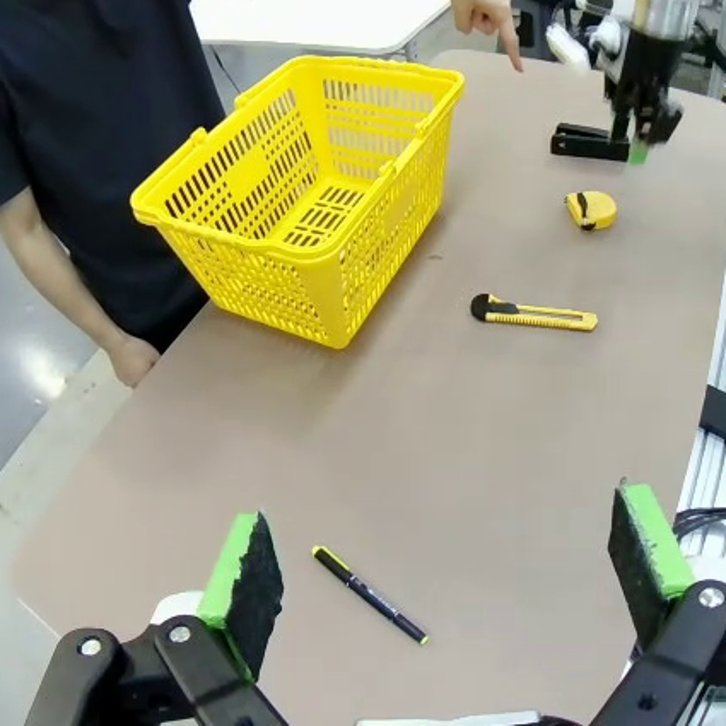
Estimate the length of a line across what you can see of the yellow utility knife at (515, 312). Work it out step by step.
Real size ≈ 14.2 cm
Edges: (472, 305), (595, 327)
Apparent size = sqrt((595 - 472)^2 + (327 - 305)^2) = 125 px
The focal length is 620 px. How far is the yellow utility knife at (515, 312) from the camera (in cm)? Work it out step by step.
Depth = focal length * real size / apparent size = 620 * 14.2 / 125 = 70.4 cm
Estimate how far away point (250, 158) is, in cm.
74.5
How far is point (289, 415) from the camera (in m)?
0.644
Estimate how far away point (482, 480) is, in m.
0.575
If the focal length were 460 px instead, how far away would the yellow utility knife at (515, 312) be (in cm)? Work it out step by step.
Depth = focal length * real size / apparent size = 460 * 14.2 / 125 = 52.3 cm
